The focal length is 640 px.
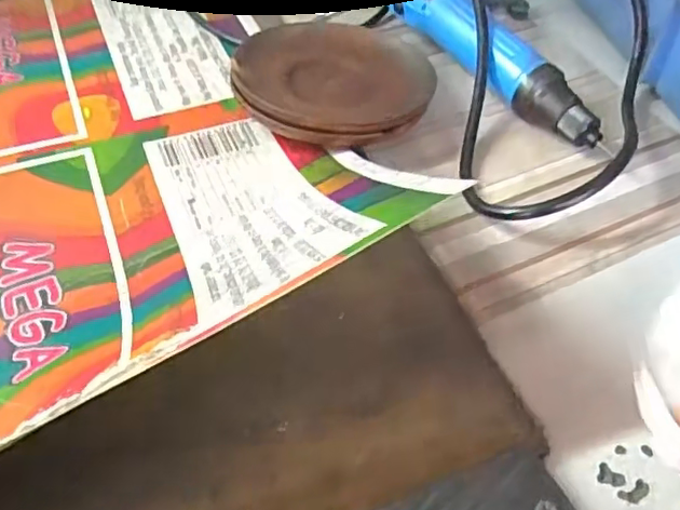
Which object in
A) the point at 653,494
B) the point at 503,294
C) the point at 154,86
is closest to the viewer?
the point at 653,494

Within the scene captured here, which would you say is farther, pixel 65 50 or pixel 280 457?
pixel 65 50

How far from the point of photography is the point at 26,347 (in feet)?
0.883

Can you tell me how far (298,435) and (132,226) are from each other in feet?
0.464

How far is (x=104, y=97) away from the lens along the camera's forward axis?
394 mm

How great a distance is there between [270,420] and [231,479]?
2.7 centimetres

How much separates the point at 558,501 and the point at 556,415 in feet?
0.149

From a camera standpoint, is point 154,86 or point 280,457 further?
point 154,86

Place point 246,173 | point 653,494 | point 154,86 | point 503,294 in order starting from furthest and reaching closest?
point 154,86 → point 246,173 → point 503,294 → point 653,494

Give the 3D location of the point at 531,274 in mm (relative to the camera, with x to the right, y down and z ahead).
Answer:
(94, 10, 315)

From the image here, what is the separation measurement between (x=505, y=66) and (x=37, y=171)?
273 mm

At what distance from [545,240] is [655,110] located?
147 millimetres

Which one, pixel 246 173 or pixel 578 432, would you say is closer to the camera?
pixel 578 432

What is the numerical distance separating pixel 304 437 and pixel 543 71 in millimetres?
255

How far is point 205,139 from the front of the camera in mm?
370

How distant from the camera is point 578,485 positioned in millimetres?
246

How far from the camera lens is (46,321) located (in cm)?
28.1

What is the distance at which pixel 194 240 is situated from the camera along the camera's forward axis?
30.9 centimetres

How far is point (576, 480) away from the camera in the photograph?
0.248 metres

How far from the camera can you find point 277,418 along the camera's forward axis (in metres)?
0.257

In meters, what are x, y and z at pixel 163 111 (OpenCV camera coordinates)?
(-0.106, -0.086, 0.387)

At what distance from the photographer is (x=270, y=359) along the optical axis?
0.274 metres

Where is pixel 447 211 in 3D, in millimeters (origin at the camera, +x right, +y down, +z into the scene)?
(56, -23, 337)
